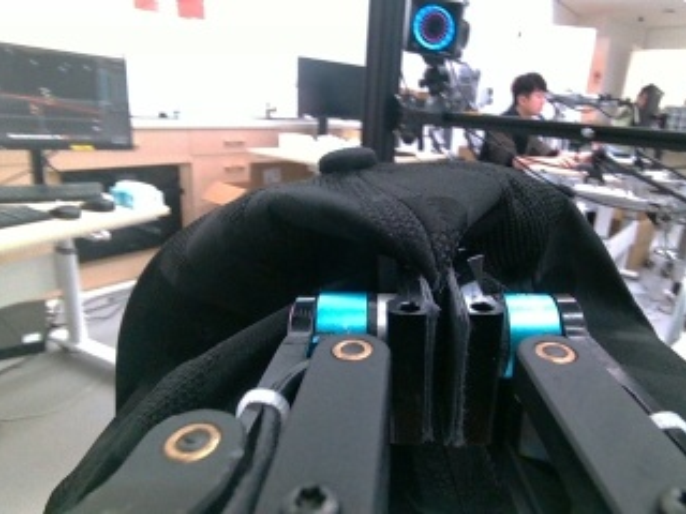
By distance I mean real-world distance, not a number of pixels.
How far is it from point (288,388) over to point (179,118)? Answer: My estimate is 2.78m.
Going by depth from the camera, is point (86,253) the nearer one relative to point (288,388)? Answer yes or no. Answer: no
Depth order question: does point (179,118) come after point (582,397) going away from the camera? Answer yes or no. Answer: yes
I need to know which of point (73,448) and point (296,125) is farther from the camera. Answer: Probably point (296,125).
